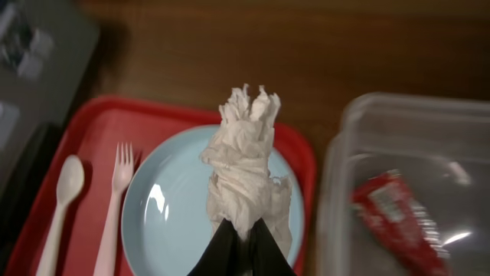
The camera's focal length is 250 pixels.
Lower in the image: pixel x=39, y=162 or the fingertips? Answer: In the image, the fingertips appear lower than pixel x=39, y=162.
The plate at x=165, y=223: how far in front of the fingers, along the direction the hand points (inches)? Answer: 5.2 inches in the pointing direction.
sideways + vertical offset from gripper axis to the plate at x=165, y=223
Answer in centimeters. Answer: The alignment correction needed for the plate at x=165, y=223 in the tool frame is 8.4 centimeters to the left and 12.4 centimeters down.
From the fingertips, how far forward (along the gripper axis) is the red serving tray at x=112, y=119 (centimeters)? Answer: 22.2 centimeters forward.
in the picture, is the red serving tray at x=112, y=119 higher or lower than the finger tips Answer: In the picture, the red serving tray at x=112, y=119 appears higher than the finger tips.
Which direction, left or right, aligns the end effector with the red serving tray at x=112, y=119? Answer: Left, that's it.
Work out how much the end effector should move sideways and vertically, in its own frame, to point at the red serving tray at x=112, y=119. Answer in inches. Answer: Shift 6.5 inches to the left and 1.6 inches down.
